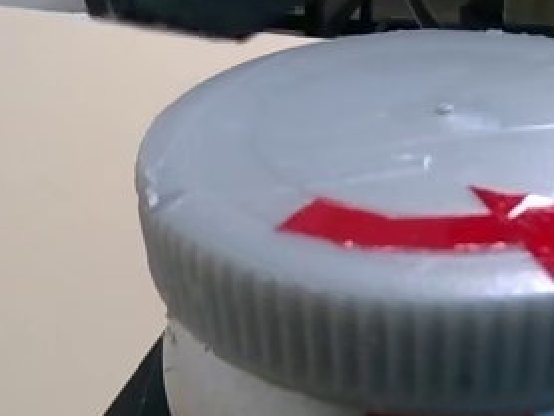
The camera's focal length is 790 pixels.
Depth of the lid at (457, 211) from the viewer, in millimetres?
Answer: It's about 66 mm away.
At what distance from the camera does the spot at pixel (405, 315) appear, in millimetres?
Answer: It's roughly 59 mm from the lens.
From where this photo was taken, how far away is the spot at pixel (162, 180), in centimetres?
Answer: Looks like 7.6 cm.
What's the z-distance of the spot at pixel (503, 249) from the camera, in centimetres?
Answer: Its depth is about 6.1 cm.
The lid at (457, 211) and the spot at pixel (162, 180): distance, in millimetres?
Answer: Estimated: 28 mm.
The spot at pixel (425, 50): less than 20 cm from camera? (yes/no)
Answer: yes
